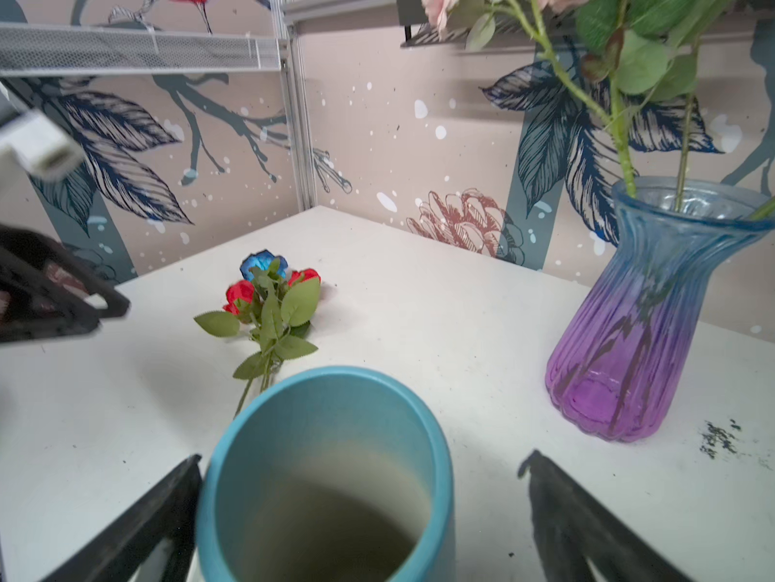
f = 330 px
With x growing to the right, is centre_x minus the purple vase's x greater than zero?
no

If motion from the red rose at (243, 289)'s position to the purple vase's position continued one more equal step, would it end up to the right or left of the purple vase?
right

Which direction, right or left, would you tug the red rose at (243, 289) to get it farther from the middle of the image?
left

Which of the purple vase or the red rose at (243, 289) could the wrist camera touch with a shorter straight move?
the purple vase

